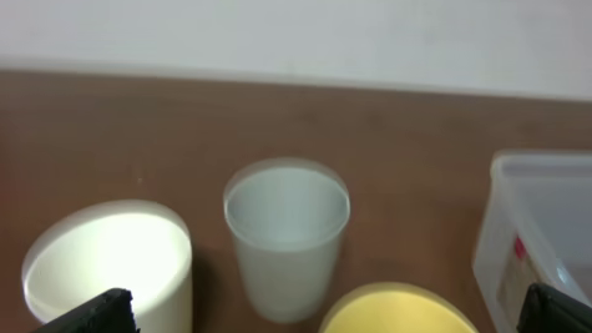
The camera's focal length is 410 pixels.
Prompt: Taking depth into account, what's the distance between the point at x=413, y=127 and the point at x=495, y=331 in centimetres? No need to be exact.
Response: ~29 cm

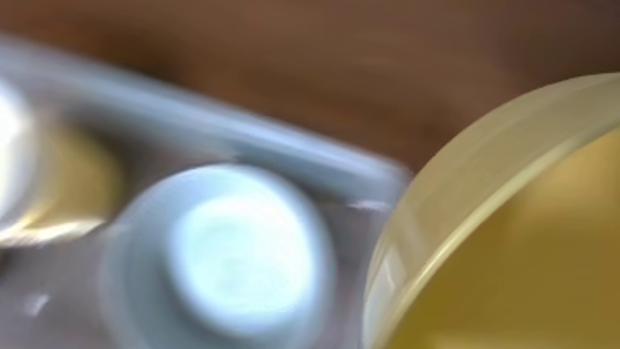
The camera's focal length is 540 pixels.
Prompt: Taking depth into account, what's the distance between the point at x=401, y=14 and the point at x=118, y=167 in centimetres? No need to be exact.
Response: ~21 cm

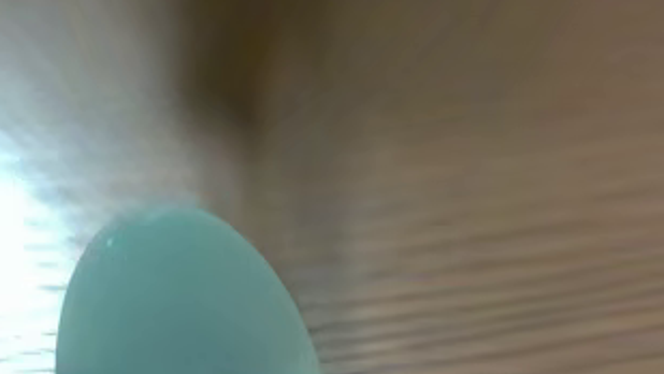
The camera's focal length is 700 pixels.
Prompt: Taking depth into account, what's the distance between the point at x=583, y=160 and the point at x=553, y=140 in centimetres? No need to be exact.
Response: ~1 cm

